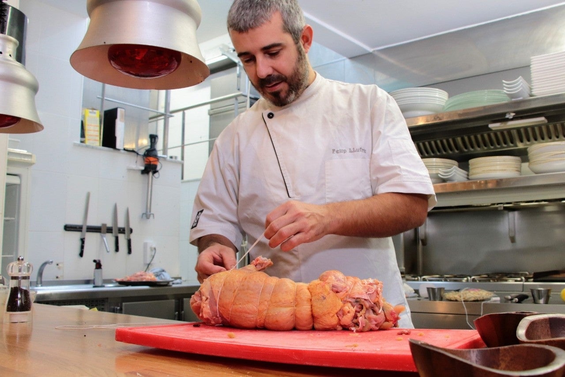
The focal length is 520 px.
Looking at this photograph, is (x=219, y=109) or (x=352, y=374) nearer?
(x=352, y=374)

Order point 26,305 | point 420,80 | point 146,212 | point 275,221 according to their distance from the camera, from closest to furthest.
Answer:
point 275,221
point 26,305
point 420,80
point 146,212

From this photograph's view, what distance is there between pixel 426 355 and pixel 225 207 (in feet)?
4.80

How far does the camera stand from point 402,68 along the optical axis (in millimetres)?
4551

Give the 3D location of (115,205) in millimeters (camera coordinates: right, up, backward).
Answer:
(-1623, -163, -5039)

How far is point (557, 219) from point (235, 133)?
264 centimetres

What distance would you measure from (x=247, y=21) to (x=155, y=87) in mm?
435

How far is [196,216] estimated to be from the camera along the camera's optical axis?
1.90 metres

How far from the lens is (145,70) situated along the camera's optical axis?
4.09 feet

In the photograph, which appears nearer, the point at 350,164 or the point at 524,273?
the point at 350,164

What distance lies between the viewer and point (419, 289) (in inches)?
137

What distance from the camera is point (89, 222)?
16.0ft

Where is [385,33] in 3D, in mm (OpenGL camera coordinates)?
(879, 1322, -4426)

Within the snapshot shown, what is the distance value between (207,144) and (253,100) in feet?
4.07

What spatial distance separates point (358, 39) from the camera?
4.56 m

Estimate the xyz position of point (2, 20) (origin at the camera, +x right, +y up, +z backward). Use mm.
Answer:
(-974, 584, -1807)

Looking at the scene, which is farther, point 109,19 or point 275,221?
point 275,221

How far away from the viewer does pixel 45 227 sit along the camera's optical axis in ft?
15.0

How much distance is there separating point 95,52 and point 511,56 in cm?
359

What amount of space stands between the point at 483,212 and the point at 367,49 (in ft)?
5.97

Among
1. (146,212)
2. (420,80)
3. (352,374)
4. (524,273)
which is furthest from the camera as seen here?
(146,212)

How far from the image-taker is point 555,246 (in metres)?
3.56

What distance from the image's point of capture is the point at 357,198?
1703 millimetres
